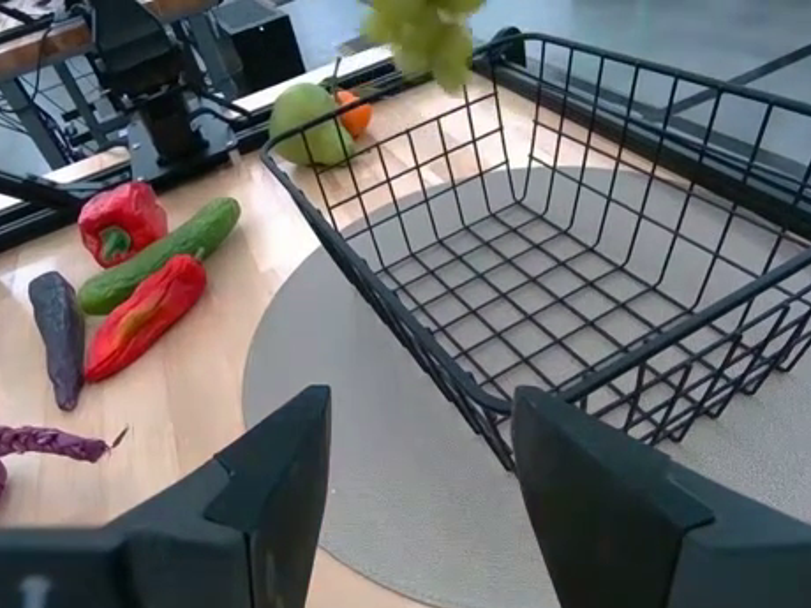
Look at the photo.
Input: If I add a logo on one half, which half makes it overlap the part of the basket at pixel column 614, row 275, left or right?
Output: Right
Input: Gripper's trailing side when heading for the cucumber at pixel column 203, row 231, camera view: right or left?
Output: Right
Input: Which direction, left or right, would you tug the long red pepper at pixel column 168, row 293 to get it farther from the middle of the image?
Output: Left
